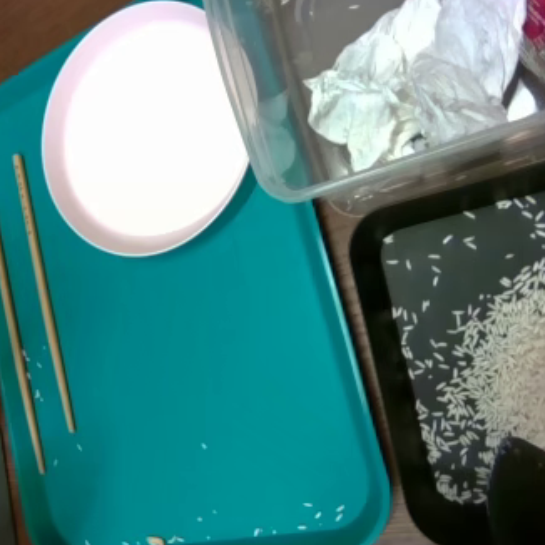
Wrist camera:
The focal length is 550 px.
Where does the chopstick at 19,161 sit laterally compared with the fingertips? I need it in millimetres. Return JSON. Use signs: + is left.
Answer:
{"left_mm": 183}
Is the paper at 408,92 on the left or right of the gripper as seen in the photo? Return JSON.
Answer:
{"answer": "right"}
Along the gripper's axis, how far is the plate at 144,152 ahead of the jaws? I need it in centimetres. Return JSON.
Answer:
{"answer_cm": 33.6}
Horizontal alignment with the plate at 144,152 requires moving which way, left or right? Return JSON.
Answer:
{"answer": "left"}
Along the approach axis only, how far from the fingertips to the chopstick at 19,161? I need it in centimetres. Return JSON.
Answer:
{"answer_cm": 39.2}
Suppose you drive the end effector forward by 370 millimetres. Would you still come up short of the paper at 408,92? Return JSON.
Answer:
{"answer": false}
